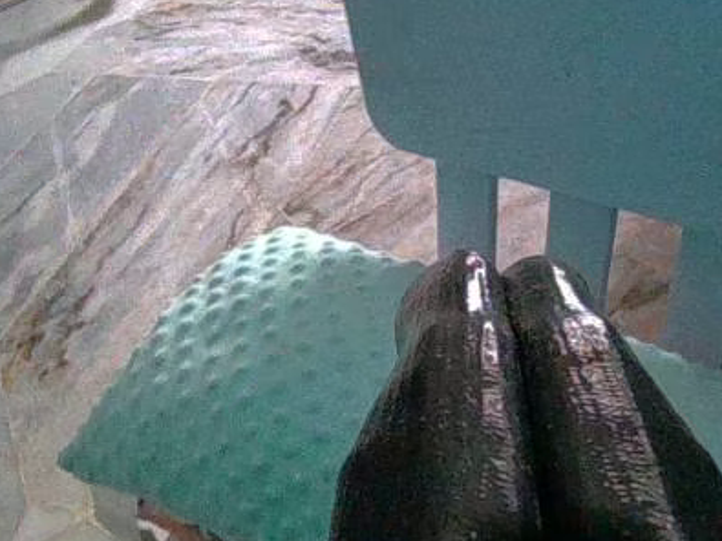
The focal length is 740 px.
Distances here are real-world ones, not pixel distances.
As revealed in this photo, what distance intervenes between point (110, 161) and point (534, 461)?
150.7 cm

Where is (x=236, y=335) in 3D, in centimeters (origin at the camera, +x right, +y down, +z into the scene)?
(-7.7, 4.1, 48.1)

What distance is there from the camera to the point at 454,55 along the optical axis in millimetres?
480

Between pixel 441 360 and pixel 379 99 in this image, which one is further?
pixel 379 99

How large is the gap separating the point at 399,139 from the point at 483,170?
2.81 inches

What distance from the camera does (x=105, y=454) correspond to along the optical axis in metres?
0.49

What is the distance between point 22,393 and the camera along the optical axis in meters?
1.14

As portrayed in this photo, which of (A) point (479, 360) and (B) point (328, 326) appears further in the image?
(B) point (328, 326)

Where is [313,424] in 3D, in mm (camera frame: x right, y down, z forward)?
(-25, 85, 417)

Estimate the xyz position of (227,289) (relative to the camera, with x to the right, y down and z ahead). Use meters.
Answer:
(-0.091, 0.013, 0.525)

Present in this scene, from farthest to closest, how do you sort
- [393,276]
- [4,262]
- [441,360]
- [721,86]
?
[4,262] → [393,276] → [721,86] → [441,360]

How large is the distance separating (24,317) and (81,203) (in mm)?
254

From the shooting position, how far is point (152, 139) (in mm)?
1486

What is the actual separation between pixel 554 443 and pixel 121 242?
1.31 meters

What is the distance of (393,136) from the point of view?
21.92 inches

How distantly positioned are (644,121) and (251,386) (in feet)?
0.93

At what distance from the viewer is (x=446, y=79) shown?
1.623 feet

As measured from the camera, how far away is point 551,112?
463 mm

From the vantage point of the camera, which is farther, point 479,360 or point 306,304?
point 306,304

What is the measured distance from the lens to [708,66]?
1.275 feet

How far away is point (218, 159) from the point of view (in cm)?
139.6

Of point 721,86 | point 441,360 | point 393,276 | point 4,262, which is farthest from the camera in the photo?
point 4,262
